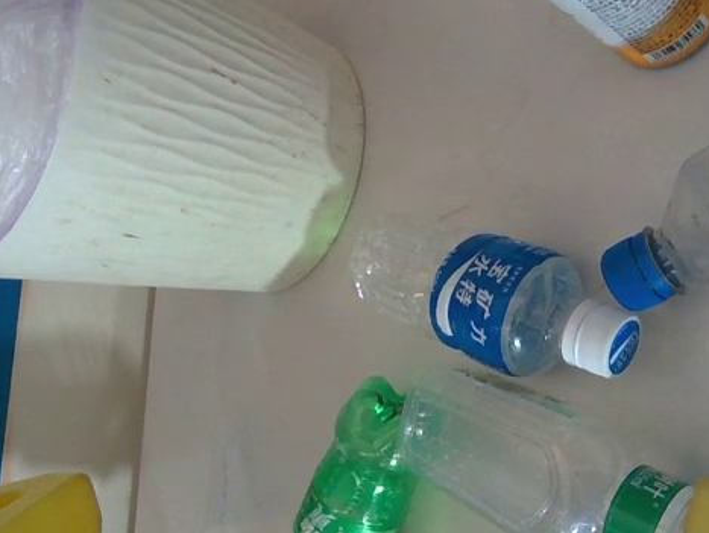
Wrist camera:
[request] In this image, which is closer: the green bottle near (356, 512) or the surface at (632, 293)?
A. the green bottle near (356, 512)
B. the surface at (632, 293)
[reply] B
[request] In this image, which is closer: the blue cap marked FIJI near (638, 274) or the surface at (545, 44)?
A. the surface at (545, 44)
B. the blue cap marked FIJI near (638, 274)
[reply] B
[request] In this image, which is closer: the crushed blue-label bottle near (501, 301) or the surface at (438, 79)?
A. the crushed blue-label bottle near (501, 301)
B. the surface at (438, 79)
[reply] A
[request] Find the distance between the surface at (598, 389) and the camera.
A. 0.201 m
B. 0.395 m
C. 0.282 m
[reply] C
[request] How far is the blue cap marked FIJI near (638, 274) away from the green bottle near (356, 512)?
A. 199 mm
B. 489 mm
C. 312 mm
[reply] A
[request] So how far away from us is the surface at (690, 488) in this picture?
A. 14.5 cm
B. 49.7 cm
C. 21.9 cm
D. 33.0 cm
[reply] C
